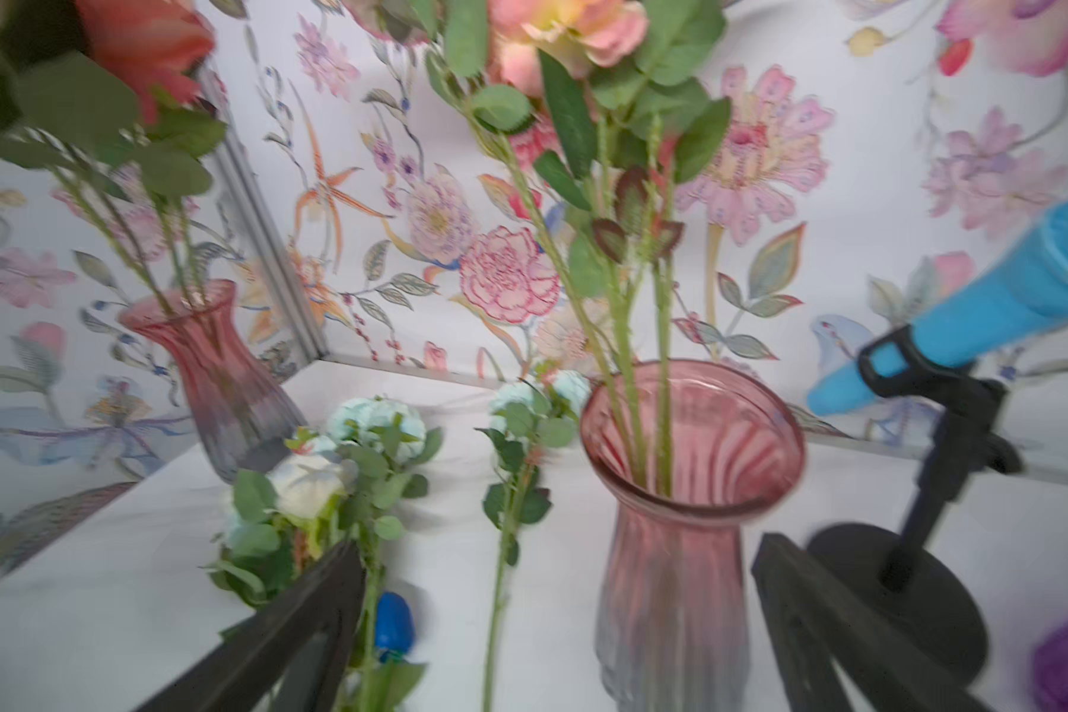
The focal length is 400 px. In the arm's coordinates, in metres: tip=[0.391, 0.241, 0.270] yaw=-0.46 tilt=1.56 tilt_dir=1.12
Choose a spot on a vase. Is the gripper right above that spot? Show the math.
Vase: at (670, 644)
Going straight down, the gripper lands: below the image
Gap right in the image ≈ 0.042 m
Gap up in the image ≈ 0.058 m
Image right, in the arm's axes = (cos(yaw), sin(yaw)) = (cos(-0.46), sin(-0.46)) = (0.896, -0.444)
Image up, in the arm's axes = (-sin(yaw), cos(yaw)) = (0.444, 0.896)
Move = gap right * image right + gap up * image up = 0.042 * (0.896, -0.444) + 0.058 * (0.444, 0.896) = (0.063, 0.033) m
Target = tip + move = (0.391, 0.241) + (0.063, 0.033) = (0.454, 0.274) m
Distance to move = sqrt(0.063^2 + 0.033^2) = 0.071 m
Lined up (within 0.02 m)? 0.071 >= 0.02, so no
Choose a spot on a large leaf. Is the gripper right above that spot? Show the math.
Large leaf: at (563, 90)
Going straight down, the gripper lands: below the image
Gap right in the image ≈ 0.012 m
Gap up in the image ≈ 0.133 m
Image right, in the arm's axes = (cos(yaw), sin(yaw)) = (cos(-0.46), sin(-0.46)) = (0.896, -0.444)
Image up, in the arm's axes = (-sin(yaw), cos(yaw)) = (0.444, 0.896)
Move = gap right * image right + gap up * image up = 0.012 * (0.896, -0.444) + 0.133 * (0.444, 0.896) = (0.070, 0.114) m
Target = tip + move = (0.391, 0.241) + (0.070, 0.114) = (0.461, 0.355) m
Distance to move = sqrt(0.070^2 + 0.114^2) = 0.134 m
Lined up (within 0.02 m)? 0.134 >= 0.02, so no
